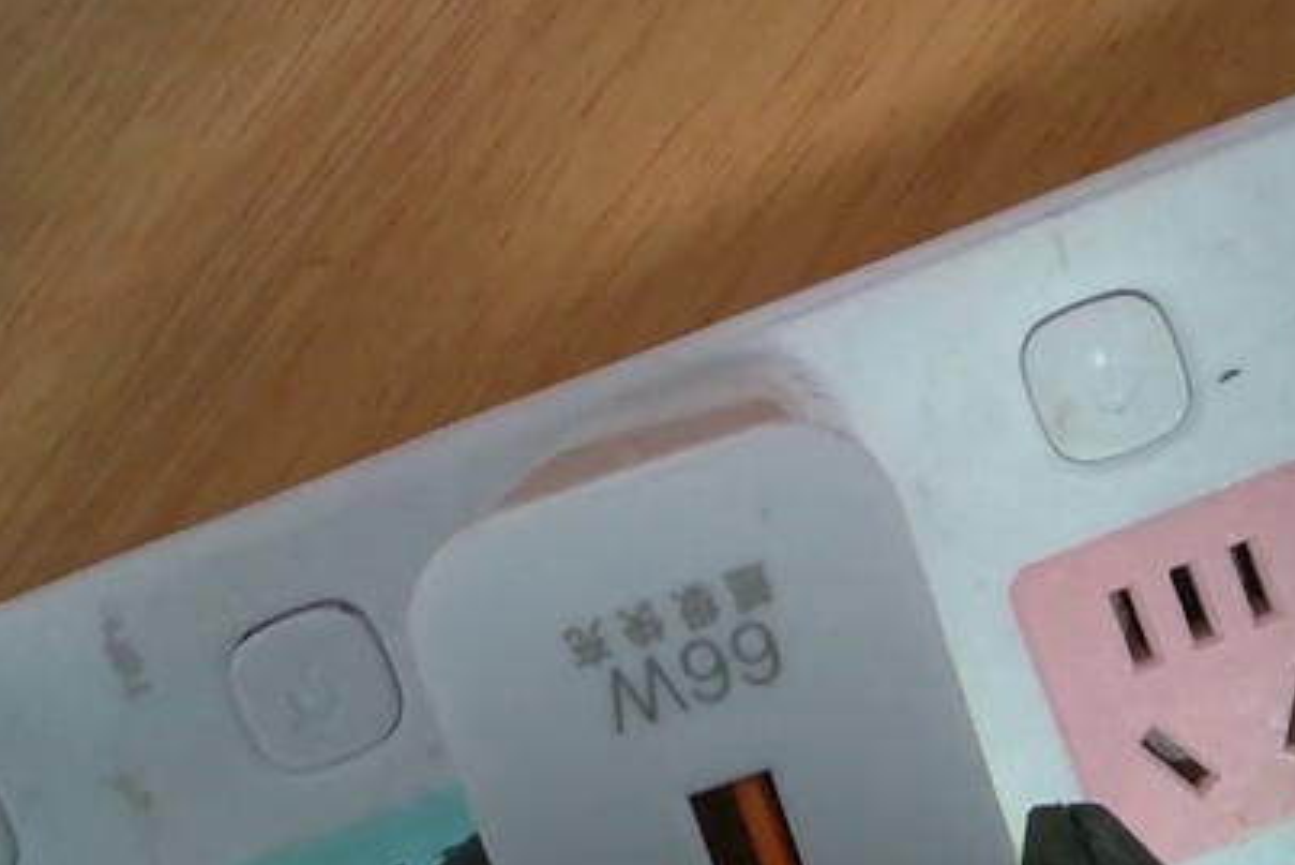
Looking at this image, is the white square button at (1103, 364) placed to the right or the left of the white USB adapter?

Right

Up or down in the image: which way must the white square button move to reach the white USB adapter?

Down

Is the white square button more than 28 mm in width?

No

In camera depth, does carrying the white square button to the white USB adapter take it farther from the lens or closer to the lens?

Closer

